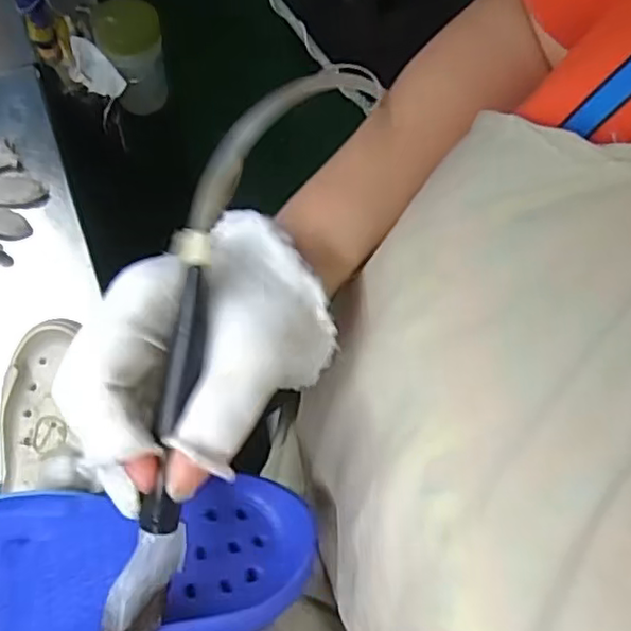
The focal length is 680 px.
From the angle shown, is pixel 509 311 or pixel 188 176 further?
pixel 188 176

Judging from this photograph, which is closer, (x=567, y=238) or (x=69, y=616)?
(x=567, y=238)

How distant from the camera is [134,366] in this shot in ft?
0.80

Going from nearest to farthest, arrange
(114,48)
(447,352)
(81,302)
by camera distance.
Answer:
(447,352), (81,302), (114,48)

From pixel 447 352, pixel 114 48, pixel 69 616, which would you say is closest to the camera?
pixel 447 352

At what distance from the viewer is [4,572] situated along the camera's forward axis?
10.59 inches

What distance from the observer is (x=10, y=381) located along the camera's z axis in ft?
1.76

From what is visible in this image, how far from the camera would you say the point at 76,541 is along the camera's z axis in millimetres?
284

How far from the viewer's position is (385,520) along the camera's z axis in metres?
0.26

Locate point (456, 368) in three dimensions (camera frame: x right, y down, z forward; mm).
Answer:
(46, 17, 232)

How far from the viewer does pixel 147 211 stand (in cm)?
105.5

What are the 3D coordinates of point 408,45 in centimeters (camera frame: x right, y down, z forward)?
(25.6, -75.4, 191.4)

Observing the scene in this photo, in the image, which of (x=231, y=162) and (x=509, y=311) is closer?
(x=509, y=311)

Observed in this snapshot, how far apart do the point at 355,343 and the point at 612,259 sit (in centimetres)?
11.7

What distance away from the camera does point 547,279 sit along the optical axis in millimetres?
212

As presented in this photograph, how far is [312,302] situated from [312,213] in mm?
45

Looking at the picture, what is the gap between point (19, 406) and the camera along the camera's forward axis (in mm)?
557

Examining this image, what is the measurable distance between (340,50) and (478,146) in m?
1.70

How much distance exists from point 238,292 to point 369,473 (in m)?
0.09

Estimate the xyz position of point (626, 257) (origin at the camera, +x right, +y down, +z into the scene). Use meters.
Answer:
(0.085, -0.016, 0.196)

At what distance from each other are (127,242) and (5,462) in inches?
22.21

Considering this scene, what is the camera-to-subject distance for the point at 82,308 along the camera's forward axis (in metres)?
0.62
